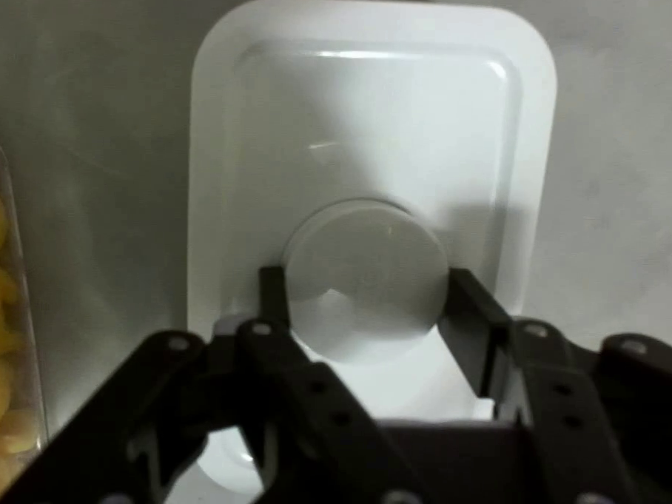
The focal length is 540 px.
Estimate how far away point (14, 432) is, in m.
0.203
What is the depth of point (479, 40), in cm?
15.6
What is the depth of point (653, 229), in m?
0.215
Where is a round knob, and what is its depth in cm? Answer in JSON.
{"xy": [366, 275], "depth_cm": 16.4}
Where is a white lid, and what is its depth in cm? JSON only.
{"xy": [373, 134], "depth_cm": 16.3}
